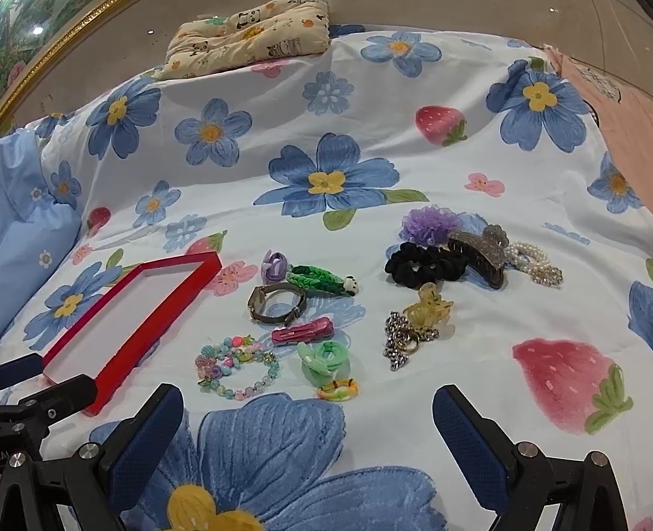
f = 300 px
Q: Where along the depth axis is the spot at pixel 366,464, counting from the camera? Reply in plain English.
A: Somewhere near 152 mm.
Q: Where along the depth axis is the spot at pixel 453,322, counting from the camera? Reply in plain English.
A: Somewhere near 253 mm.
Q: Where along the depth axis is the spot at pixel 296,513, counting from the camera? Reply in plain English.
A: Somewhere near 131 mm.
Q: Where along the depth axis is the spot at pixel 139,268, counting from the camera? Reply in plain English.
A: Somewhere near 496 mm.
